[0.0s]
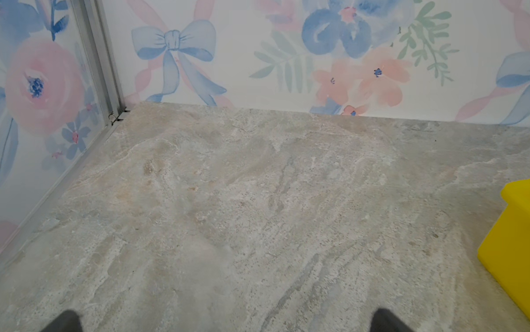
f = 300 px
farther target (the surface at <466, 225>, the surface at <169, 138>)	the surface at <169, 138>
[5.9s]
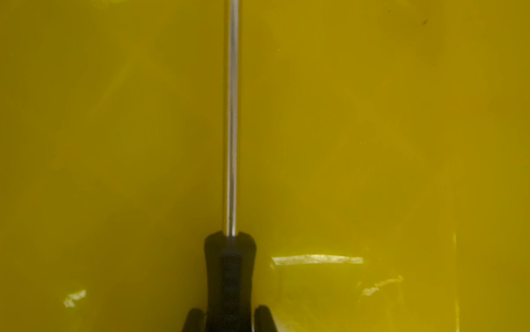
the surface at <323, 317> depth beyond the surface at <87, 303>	0.022m
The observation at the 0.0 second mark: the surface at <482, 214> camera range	0.351m
